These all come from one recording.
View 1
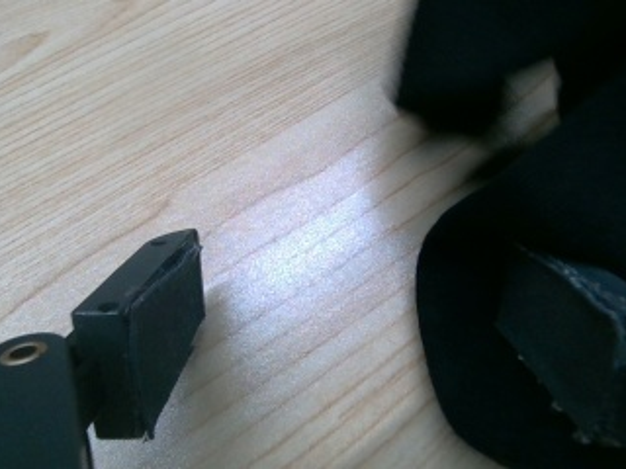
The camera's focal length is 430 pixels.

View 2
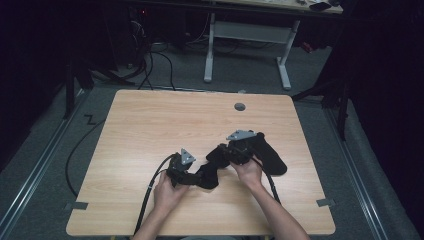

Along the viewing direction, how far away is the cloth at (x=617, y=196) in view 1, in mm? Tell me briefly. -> Somewhere near 72 mm.
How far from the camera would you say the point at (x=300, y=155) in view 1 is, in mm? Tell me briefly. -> Depth: 128 mm.
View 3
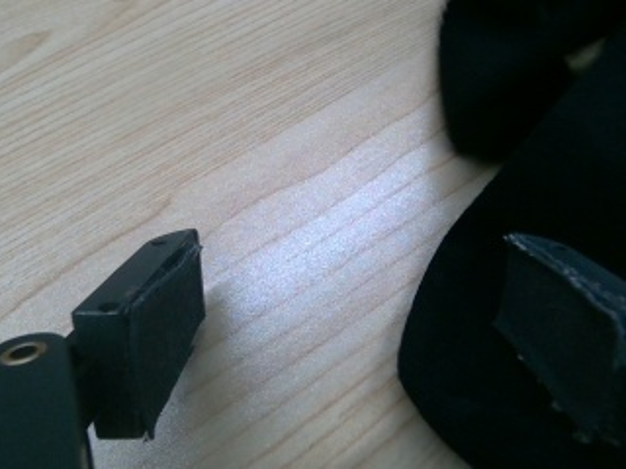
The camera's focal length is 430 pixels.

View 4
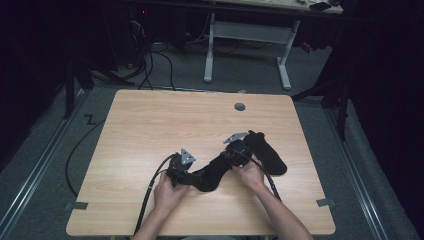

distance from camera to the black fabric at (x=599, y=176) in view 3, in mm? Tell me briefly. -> Approximately 93 mm.
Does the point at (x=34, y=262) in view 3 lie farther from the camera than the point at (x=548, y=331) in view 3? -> Yes.
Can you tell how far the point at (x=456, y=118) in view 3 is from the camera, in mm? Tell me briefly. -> 131 mm.
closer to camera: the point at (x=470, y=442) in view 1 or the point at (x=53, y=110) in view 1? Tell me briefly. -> Going with the point at (x=470, y=442) in view 1.
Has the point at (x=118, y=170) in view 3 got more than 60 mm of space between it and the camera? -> Yes.
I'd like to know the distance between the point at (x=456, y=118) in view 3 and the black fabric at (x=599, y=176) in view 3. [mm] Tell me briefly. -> Estimated: 49 mm.
